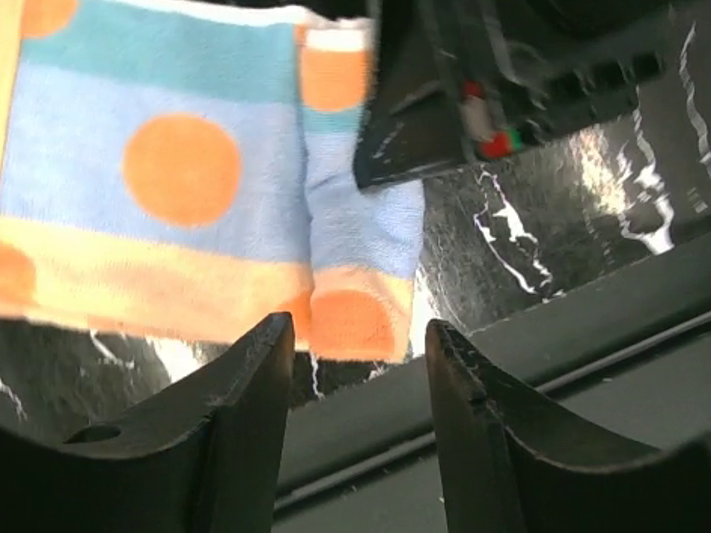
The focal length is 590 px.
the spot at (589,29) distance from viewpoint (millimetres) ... 137
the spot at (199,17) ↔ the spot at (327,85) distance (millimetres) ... 61
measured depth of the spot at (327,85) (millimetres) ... 215
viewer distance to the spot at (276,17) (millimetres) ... 227
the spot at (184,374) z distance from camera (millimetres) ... 253
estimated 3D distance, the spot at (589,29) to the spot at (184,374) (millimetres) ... 201
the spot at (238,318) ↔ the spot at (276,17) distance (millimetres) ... 119
